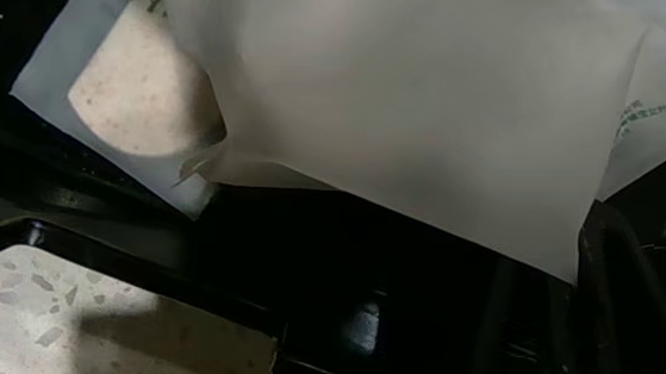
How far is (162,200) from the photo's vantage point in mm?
153

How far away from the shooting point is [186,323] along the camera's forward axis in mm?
175

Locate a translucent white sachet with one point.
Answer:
(406, 61)

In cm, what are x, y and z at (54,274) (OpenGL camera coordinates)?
(-5.7, -1.9, -17.6)

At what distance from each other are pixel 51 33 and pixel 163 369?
0.07 m

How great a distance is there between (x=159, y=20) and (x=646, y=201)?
10.1 centimetres

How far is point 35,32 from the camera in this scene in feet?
0.51

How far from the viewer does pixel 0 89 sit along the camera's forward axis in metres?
0.16

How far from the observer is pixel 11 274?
0.580 ft

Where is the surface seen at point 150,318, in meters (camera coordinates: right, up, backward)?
(-0.038, -0.029, -0.176)

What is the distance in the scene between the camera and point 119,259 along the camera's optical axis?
13.0 cm

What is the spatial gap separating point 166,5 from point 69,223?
38mm

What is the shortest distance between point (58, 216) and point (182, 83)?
0.104 feet

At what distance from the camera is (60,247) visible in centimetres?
13.0

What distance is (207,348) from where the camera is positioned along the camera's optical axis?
0.577 ft
